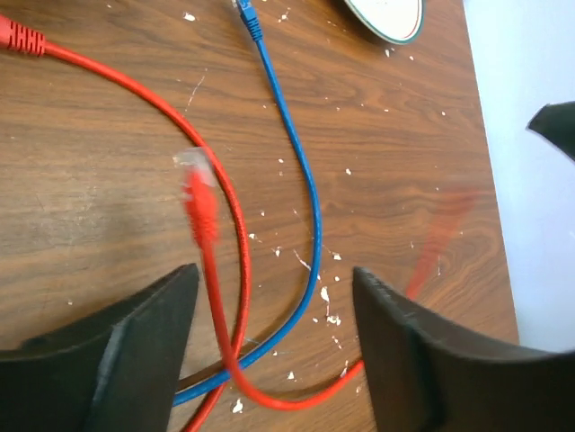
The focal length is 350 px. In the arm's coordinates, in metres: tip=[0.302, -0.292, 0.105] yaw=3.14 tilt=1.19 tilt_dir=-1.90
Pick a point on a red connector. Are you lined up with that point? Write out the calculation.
Red connector: pixel (19, 38)
Going straight down, the gripper lands at: (186, 283)
Gap right in the image ≈ -0.100 m
Gap up in the image ≈ 0.115 m
Image right, in the arm's axes = (cos(yaw), sin(yaw)) = (cos(3.14), sin(3.14)) = (-1.000, 0.002)
Image up, in the arm's axes = (-sin(yaw), cos(yaw)) = (-0.002, -1.000)
Move = gap right × image right + gap up × image up = -0.100 × (-1.000, 0.002) + 0.115 × (-0.002, -1.000) = (0.100, -0.115) m
Goal = tip + move = (0.302, -0.292) + (0.100, -0.115) = (0.402, -0.407) m
Length of the move = √(0.100² + (-0.115)²) = 0.152 m
Lined up (within 0.02 m)? 0.152 ≥ 0.02, so no
